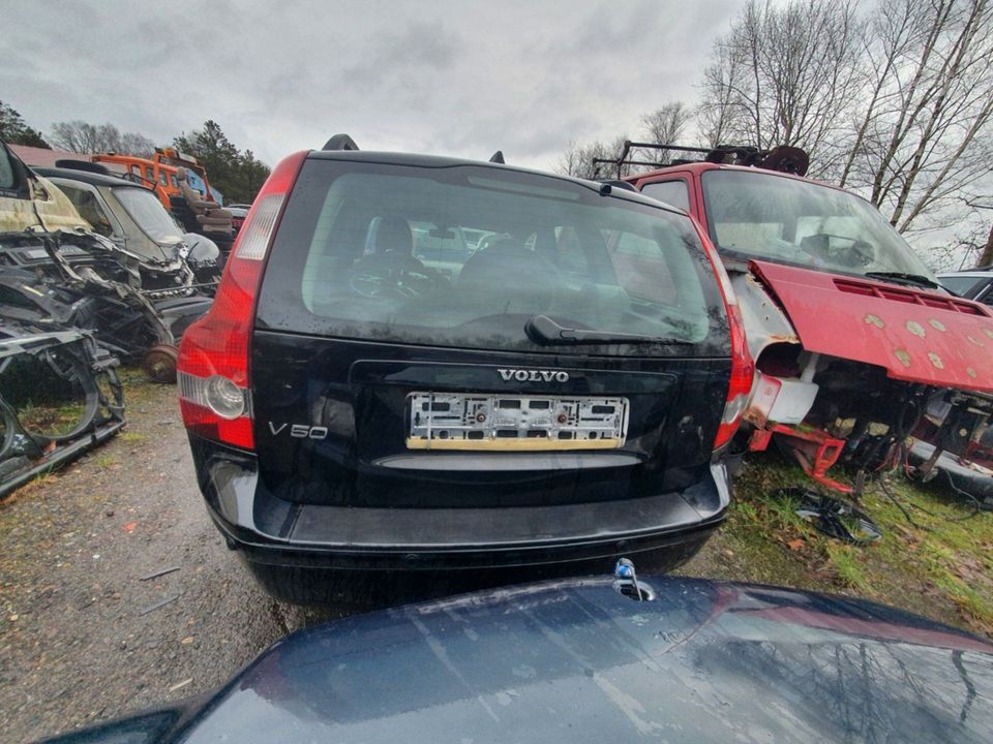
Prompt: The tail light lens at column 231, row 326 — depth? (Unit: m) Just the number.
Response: 1.31

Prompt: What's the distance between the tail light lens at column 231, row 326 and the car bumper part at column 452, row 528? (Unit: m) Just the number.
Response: 0.75

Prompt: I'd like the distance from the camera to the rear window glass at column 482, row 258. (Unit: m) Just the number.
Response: 1.51

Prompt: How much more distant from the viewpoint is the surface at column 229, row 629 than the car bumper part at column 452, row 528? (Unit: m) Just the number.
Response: 0.38

